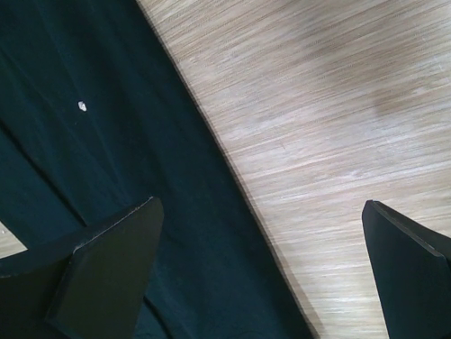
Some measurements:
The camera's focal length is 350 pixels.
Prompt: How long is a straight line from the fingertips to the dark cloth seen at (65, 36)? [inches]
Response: 7 inches

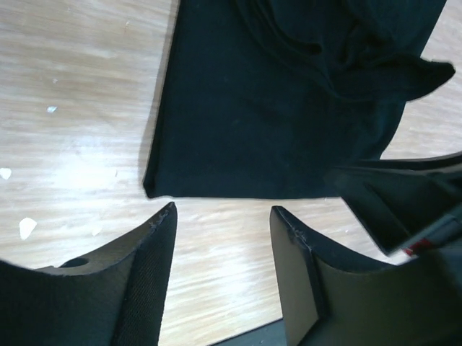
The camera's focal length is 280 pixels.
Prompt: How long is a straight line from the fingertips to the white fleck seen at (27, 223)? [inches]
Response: 6 inches

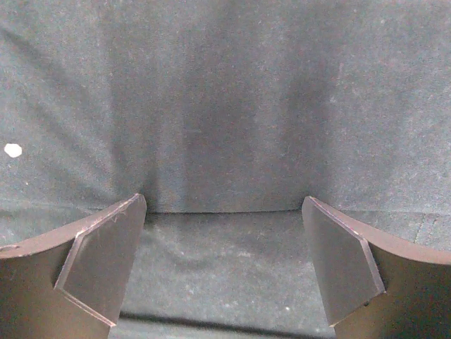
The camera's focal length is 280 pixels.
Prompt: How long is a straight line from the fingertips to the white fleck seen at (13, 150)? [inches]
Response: 4 inches

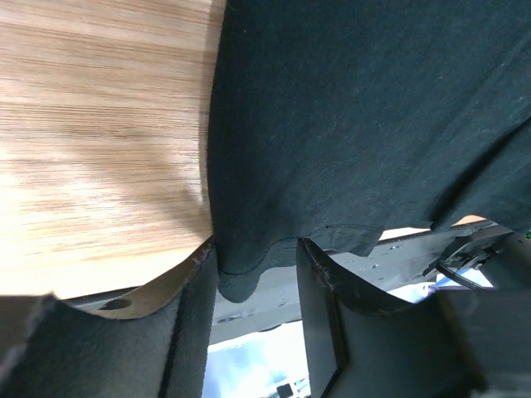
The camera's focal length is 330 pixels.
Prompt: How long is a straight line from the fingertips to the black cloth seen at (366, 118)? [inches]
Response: 3 inches

